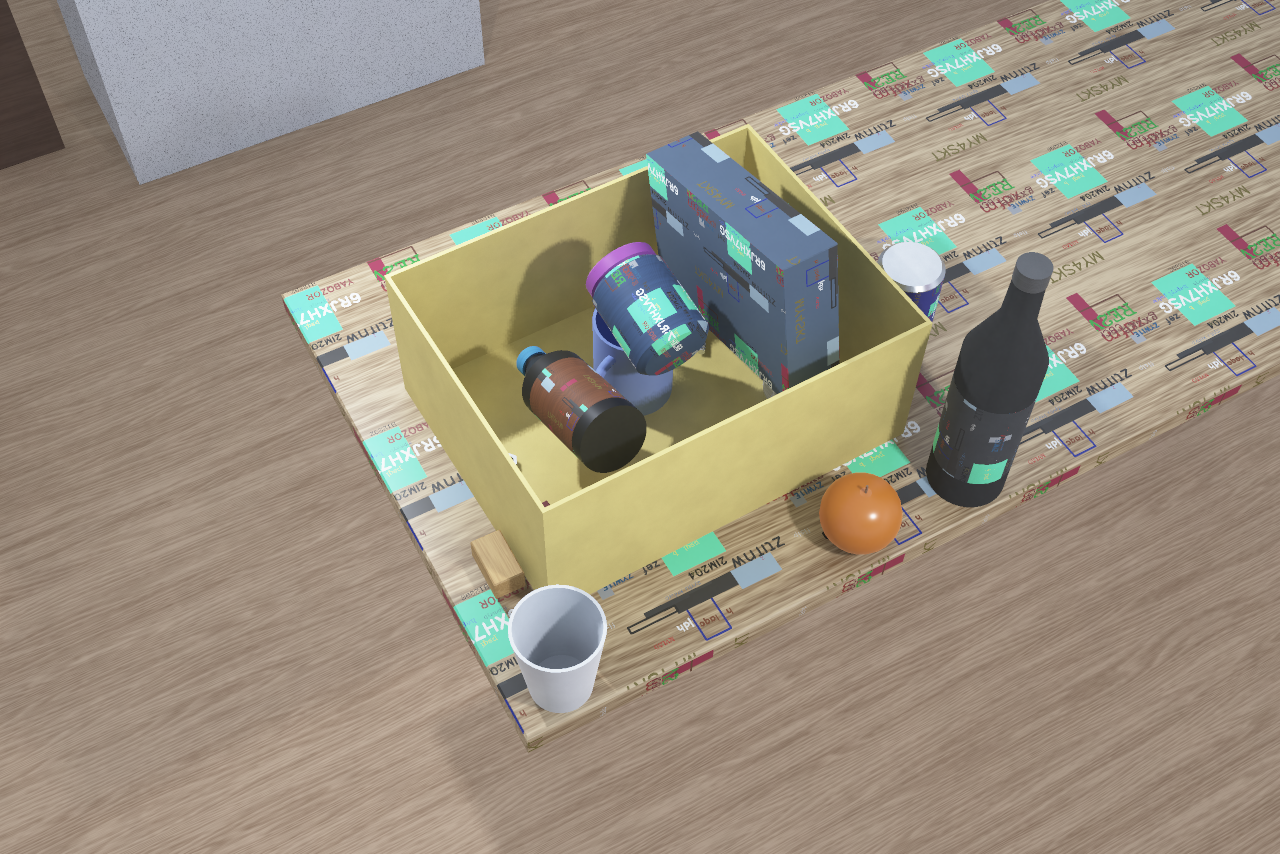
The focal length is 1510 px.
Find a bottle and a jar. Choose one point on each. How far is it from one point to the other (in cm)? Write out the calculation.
Bottle: at (992, 393), depth ~ 130.6 cm
Jar: at (646, 309), depth ~ 135.1 cm
Gap across the image ~ 30.8 cm
Depth gap = 135.1 - 130.6 = 4.5 cm
Straight-line distance = sqrt(gap across the image**2 + depth gap**2) = sqrt(30.8**2 + 4.5**2) = 31.1 cm
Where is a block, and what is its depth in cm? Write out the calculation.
Location: (498, 564)
Opposite edges: (483, 536), (512, 591)
Size in pixels = sqrt((512 - 483)**2 + (591 - 536)**2) = 62 px
Real size ~ 5.8 cm
Depth = focal length * real size / size in pixels = 1510 * 5.8 / 62 = 141.3 cm
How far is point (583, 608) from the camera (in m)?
1.28
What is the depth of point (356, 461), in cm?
254.3
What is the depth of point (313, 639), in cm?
234.5
